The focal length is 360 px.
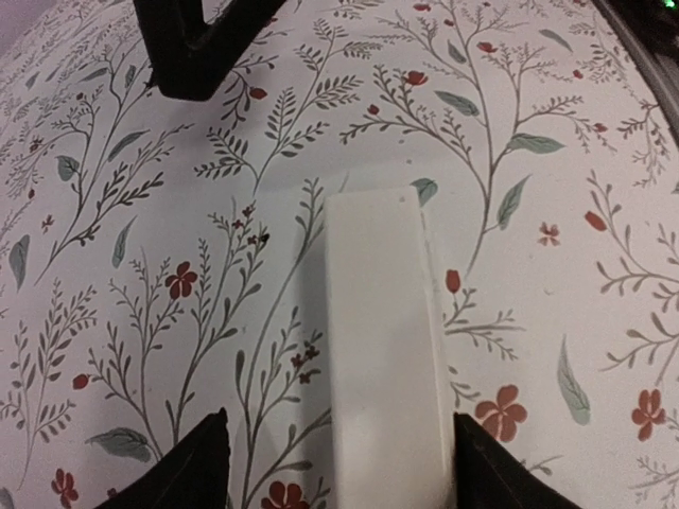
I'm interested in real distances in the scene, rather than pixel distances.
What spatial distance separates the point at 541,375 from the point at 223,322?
4.35 inches

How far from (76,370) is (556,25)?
336 millimetres

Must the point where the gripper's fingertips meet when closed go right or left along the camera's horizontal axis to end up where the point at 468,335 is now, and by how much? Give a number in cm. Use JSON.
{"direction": "right", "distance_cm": 4.3}

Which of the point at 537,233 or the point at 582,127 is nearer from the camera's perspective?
the point at 537,233

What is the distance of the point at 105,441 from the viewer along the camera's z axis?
104 mm

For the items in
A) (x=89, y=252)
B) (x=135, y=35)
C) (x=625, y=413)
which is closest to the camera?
(x=625, y=413)

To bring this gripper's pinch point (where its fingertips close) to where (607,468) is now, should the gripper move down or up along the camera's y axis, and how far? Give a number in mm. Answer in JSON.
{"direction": "down", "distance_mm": 23}

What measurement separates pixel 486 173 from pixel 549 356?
2.97 inches

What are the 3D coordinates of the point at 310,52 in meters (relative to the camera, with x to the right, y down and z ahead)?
(-0.015, -0.110, 0.181)

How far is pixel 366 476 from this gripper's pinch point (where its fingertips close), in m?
0.021

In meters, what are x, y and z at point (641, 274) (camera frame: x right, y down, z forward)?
(0.124, 0.010, 0.111)

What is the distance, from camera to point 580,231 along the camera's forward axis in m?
0.122

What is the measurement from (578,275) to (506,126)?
74mm

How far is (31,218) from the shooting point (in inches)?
6.11

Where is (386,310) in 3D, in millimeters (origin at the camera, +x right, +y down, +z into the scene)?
(13, 15, 91)

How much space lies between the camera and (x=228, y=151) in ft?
0.508

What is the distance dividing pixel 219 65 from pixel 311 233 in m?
0.069

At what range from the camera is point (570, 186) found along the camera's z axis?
0.430 feet

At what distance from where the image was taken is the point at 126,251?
13.8 centimetres

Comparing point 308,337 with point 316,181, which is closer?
point 308,337

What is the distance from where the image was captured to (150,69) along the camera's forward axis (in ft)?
0.649

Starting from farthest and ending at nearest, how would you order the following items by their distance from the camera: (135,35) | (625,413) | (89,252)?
1. (135,35)
2. (89,252)
3. (625,413)

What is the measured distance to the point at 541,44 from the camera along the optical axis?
175mm

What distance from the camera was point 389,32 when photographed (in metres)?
0.185

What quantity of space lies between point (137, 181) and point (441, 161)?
14.0 cm

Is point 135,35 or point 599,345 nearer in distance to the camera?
point 599,345

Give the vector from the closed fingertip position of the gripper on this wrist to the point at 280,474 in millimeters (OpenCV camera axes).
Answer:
(-18, 19, 4)
